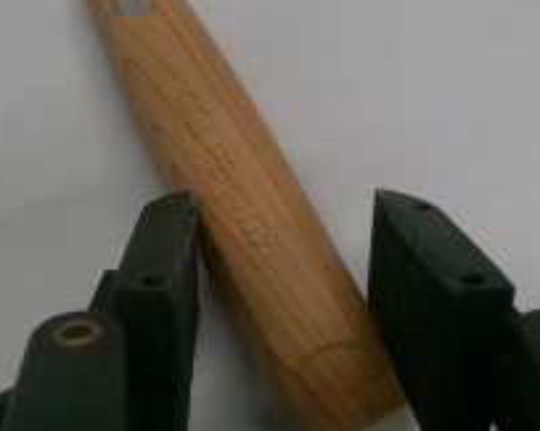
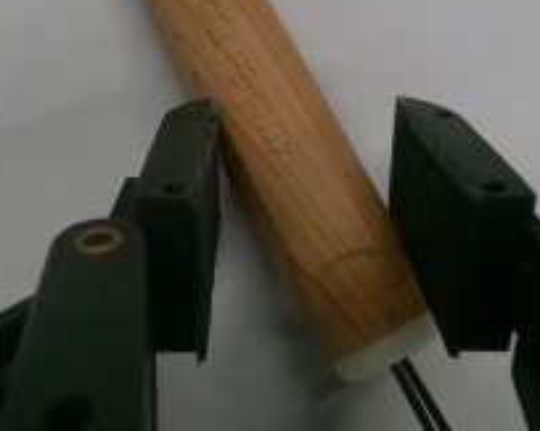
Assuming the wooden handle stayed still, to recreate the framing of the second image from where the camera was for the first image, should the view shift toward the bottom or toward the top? toward the bottom
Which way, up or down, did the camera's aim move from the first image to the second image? down
